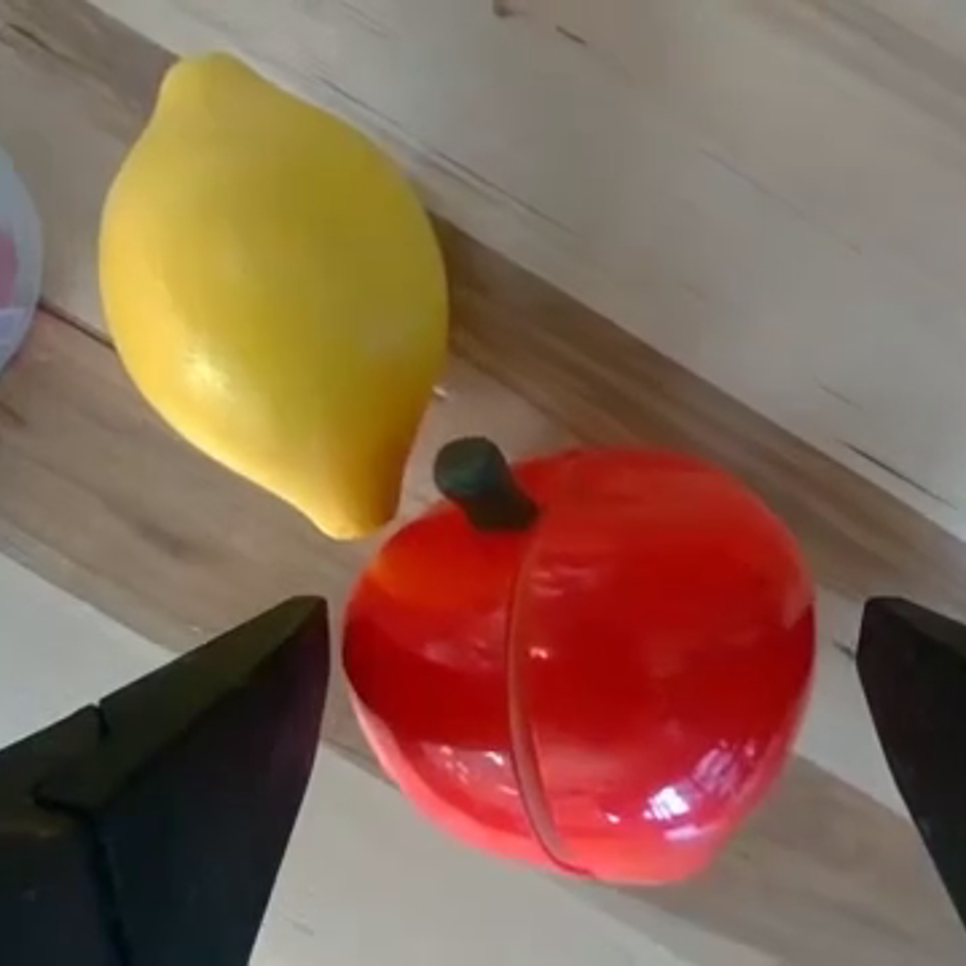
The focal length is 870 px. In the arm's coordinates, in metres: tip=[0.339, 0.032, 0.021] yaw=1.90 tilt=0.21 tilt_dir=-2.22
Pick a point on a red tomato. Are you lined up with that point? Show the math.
Red tomato: at (578, 645)
Where the gripper would land: (615, 642)
Offset right in the picture: about -0.004 m
Offset up in the picture: about 0.006 m
Picture right, in the arm's axes = (cos(yaw), sin(yaw)) = (cos(1.90), sin(1.90)) = (-0.323, 0.946)
Picture up, in the arm's axes = (-sin(yaw), cos(yaw)) = (-0.946, -0.323)
Move = offset right * picture right + offset up * picture up = -0.004 * (-0.323, 0.946) + 0.006 * (-0.946, -0.323) = (-0.004, -0.006) m
Target = tip + move = (0.339, 0.032) + (-0.004, -0.006) = (0.335, 0.026) m
Length of the move = sqrt((-0.004)^2 + (-0.006)^2) = 0.007 m
Lined up (within 0.02 m)? 0.007 < 0.02, so yes
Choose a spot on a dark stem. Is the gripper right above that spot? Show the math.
Dark stem: at (470, 470)
Where the gripper would land: (615, 642)
Offset right in the picture: about -0.016 m
Offset up in the picture: about 0.024 m
Picture right, in the arm's axes = (cos(yaw), sin(yaw)) = (cos(1.90), sin(1.90)) = (-0.323, 0.946)
Picture up, in the arm's axes = (-sin(yaw), cos(yaw)) = (-0.946, -0.323)
Move = offset right * picture right + offset up * picture up = -0.016 * (-0.323, 0.946) + 0.024 * (-0.946, -0.323) = (-0.018, -0.023) m
Target = tip + move = (0.339, 0.032) + (-0.018, -0.023) = (0.321, 0.009) m
Length of the move = sqrt((-0.018)^2 + (-0.023)^2) = 0.029 m
Lined up (within 0.02 m)? 0.029 >= 0.02, so no
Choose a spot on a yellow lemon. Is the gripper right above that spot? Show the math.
Yellow lemon: at (269, 245)
Where the gripper would land: (615, 642)
Offset right in the picture: about -0.040 m
Offset up in the picture: about 0.049 m
Picture right, in the arm's axes = (cos(yaw), sin(yaw)) = (cos(1.90), sin(1.90)) = (-0.323, 0.946)
Picture up, in the arm's axes = (-sin(yaw), cos(yaw)) = (-0.946, -0.323)
Move = offset right * picture right + offset up * picture up = -0.040 * (-0.323, 0.946) + 0.049 * (-0.946, -0.323) = (-0.033, -0.054) m
Target = tip + move = (0.339, 0.032) + (-0.033, -0.054) = (0.306, -0.022) m
Length of the move = sqrt((-0.033)^2 + (-0.054)^2) = 0.063 m
Lined up (within 0.02 m)? 0.063 >= 0.02, so no
